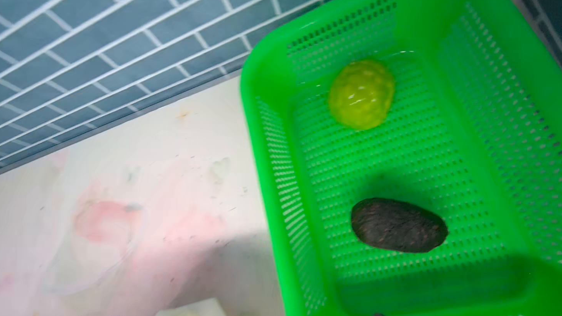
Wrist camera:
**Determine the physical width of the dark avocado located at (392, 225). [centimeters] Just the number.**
4.8

